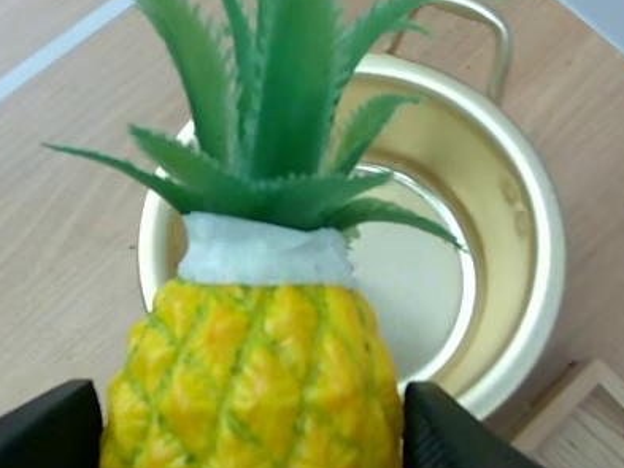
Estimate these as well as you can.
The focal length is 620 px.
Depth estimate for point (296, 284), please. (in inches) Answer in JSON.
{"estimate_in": 4.1}

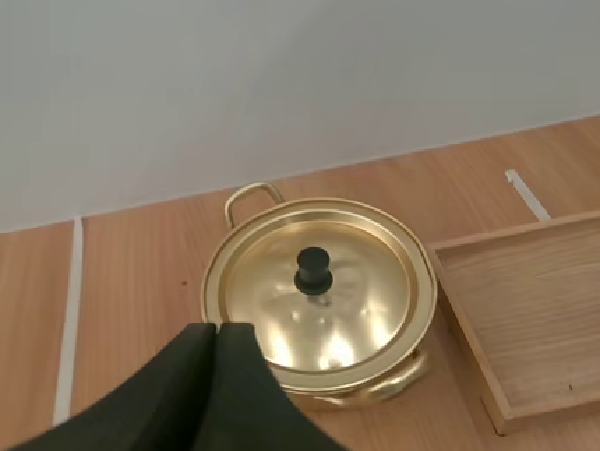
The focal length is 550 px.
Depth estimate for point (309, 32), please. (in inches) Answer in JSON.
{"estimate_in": 18.5}

